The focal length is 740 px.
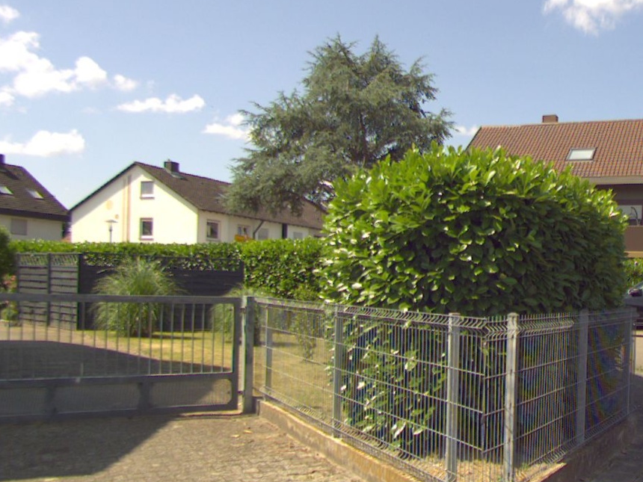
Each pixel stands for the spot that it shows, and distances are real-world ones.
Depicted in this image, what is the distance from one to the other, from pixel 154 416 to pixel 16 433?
1.27m

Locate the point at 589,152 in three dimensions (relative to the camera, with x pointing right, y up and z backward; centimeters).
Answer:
(1362, 438, -3651)

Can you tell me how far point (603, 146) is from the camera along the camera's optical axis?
3680 cm

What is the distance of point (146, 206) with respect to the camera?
5481 cm

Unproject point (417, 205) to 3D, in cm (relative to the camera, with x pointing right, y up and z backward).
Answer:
(70, 24, -533)

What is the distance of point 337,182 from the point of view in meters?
7.19

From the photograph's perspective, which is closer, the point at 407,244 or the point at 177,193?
the point at 407,244

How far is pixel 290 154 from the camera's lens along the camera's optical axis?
34.6 metres

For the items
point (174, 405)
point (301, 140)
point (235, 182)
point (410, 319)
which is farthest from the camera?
point (301, 140)

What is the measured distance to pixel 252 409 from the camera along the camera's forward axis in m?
8.07

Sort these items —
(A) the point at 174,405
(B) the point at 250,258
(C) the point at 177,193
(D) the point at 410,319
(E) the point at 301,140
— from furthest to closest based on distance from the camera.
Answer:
(C) the point at 177,193, (E) the point at 301,140, (B) the point at 250,258, (A) the point at 174,405, (D) the point at 410,319

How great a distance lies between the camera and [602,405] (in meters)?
6.65

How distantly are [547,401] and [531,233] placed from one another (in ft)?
4.72

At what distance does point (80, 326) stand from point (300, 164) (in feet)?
56.0

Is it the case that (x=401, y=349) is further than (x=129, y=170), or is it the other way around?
(x=129, y=170)

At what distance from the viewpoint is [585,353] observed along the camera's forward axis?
5.54 m

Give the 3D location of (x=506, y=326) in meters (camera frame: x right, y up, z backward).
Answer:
(1.31, -0.58, -5.13)

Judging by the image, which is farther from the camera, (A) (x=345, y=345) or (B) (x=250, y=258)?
(B) (x=250, y=258)

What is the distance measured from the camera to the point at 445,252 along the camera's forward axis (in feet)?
17.6

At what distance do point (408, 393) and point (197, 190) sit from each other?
52411 millimetres

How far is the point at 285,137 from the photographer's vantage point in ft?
117

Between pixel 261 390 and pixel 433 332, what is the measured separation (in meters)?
3.78

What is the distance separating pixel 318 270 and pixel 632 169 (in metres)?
31.0
